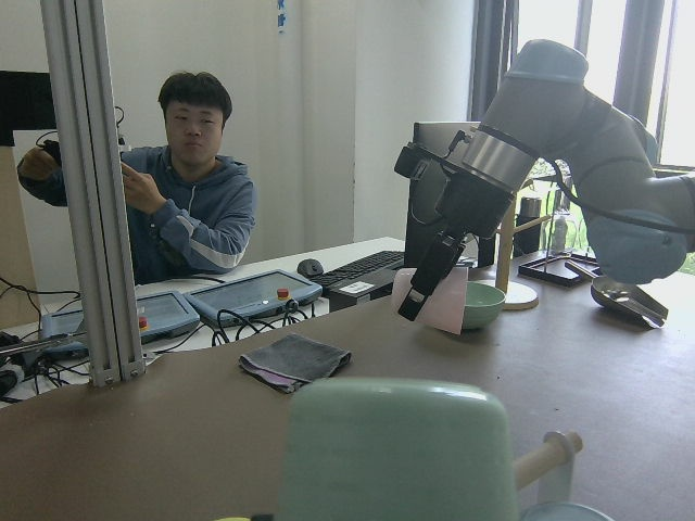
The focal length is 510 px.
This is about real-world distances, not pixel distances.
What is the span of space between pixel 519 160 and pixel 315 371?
15.46 inches

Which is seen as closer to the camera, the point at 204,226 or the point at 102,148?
the point at 102,148

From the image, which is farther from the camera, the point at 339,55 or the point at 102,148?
the point at 339,55

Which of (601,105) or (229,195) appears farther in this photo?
(229,195)

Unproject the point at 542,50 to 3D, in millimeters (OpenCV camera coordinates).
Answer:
(196, -215, 509)

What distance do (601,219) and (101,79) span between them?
587 mm

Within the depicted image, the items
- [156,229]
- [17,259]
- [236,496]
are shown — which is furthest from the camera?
[156,229]

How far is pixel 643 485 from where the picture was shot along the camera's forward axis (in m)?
0.508

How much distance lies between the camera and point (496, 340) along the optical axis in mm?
840

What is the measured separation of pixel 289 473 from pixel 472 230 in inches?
16.79

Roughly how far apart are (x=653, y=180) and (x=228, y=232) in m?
1.142

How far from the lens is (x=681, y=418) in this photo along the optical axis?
0.623 m

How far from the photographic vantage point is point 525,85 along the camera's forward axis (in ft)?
1.690

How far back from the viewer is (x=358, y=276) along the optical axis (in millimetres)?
1395

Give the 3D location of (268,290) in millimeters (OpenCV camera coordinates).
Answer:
(-200, 68, 1276)

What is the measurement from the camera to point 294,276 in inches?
53.74

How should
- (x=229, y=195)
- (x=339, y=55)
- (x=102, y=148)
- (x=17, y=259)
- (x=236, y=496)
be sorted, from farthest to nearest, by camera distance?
1. (x=339, y=55)
2. (x=229, y=195)
3. (x=17, y=259)
4. (x=102, y=148)
5. (x=236, y=496)

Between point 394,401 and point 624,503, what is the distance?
48.3cm

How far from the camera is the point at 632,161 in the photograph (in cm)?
51.0

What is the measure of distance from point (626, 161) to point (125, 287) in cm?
61.2

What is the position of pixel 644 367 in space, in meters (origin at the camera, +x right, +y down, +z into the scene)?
(0.443, 0.155, 0.753)

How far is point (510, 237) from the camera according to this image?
3.305 feet

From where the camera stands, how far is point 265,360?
0.737m
